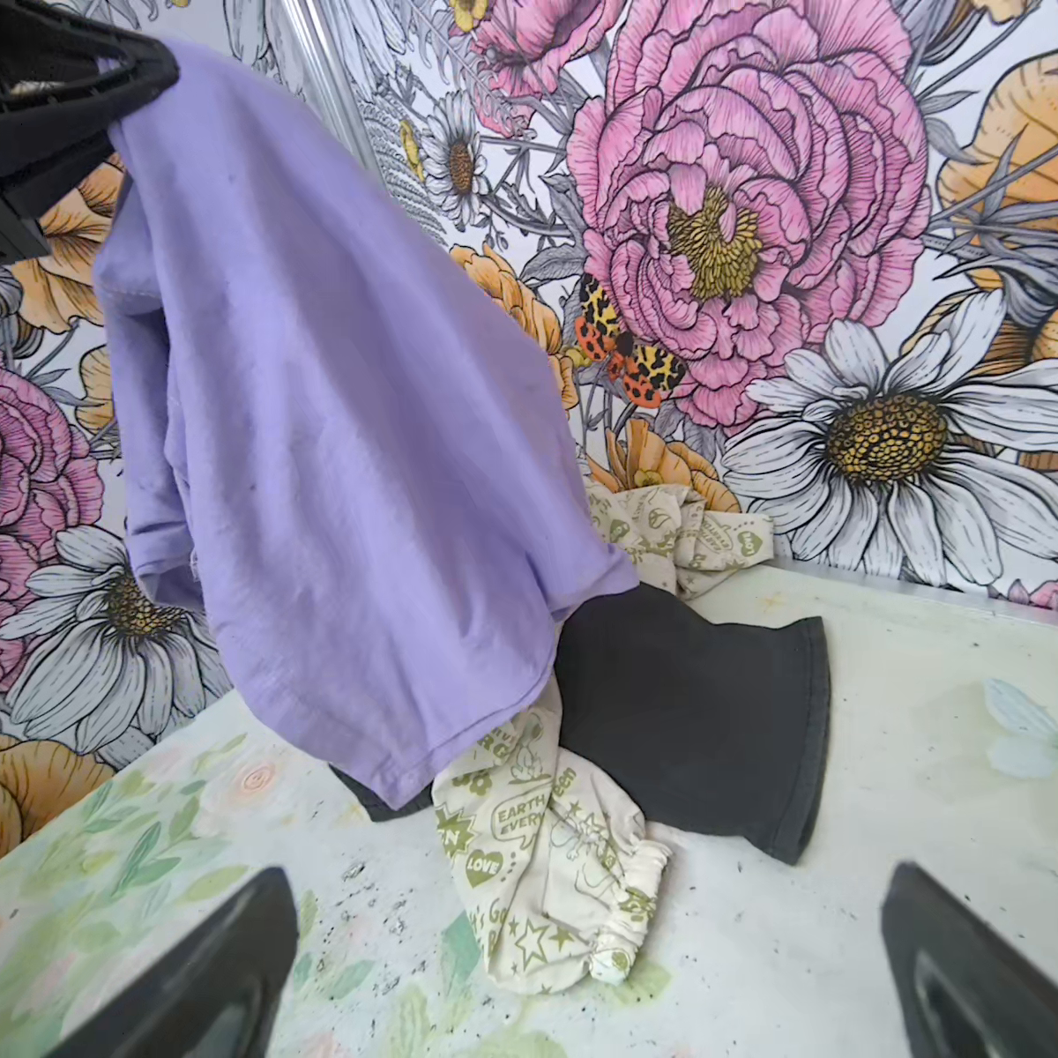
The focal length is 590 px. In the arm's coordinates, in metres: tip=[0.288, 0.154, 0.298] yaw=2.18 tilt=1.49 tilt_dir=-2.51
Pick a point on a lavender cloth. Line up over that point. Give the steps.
Lavender cloth: pixel (348, 450)
Where the gripper would land: below the image
Gap right in the image ≈ -0.100 m
Gap up in the image ≈ 0.190 m
Image right, in the arm's axes = (cos(yaw), sin(yaw)) = (cos(2.18), sin(2.18)) = (-0.572, 0.820)
Image up, in the arm's axes = (-sin(yaw), cos(yaw)) = (-0.820, -0.572)
Move = gap right × image right + gap up × image up = -0.100 × (-0.572, 0.820) + 0.190 × (-0.820, -0.572) = (-0.099, -0.191) m
Target = tip + move = (0.288, 0.154) + (-0.099, -0.191) = (0.189, -0.037) m
Distance to move = √((-0.099)² + (-0.191)²) = 0.215 m
Lined up before the move (within 0.02 m)? 0.215 ≥ 0.02, so no
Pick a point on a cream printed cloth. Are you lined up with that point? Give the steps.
Cream printed cloth: pixel (554, 853)
Where the gripper would land: below the image
Gap right in the image ≈ -0.087 m
Gap up in the image ≈ 0.193 m
Image right, in the arm's axes = (cos(yaw), sin(yaw)) = (cos(2.18), sin(2.18)) = (-0.572, 0.820)
Image up, in the arm's axes = (-sin(yaw), cos(yaw)) = (-0.820, -0.572)
Move = gap right × image right + gap up × image up = -0.087 × (-0.572, 0.820) + 0.193 × (-0.820, -0.572) = (-0.108, -0.182) m
Target = tip + move = (0.288, 0.154) + (-0.108, -0.182) = (0.180, -0.028) m
Distance to move = √((-0.108)² + (-0.182)²) = 0.212 m
Lined up (within 0.02 m)? 0.212 ≥ 0.02, so no
